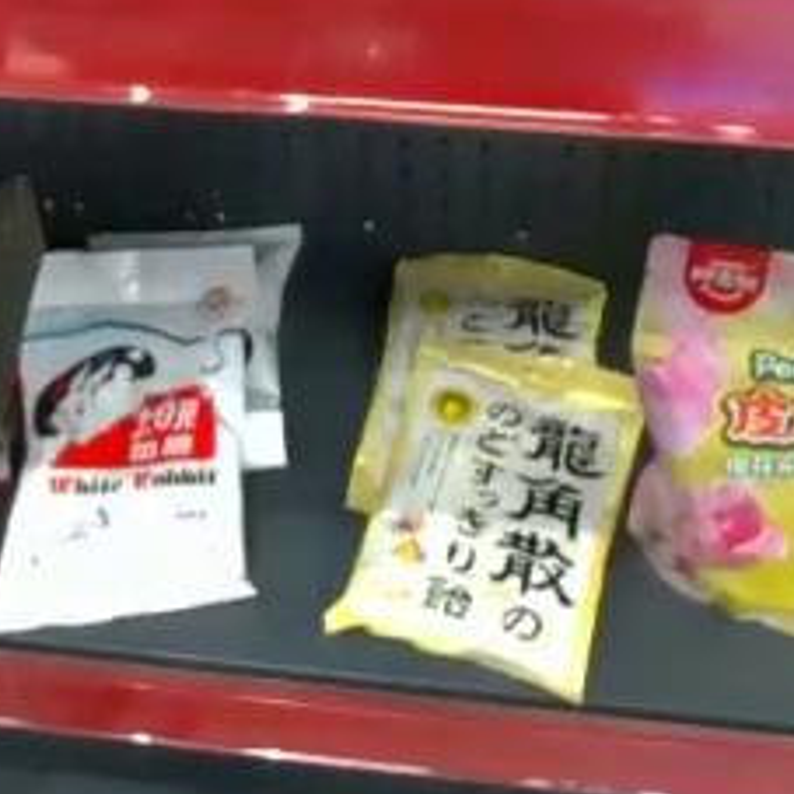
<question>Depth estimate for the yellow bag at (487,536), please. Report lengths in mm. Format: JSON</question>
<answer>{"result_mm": 611}</answer>
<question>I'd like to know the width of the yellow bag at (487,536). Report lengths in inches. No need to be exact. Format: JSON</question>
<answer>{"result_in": 5}</answer>
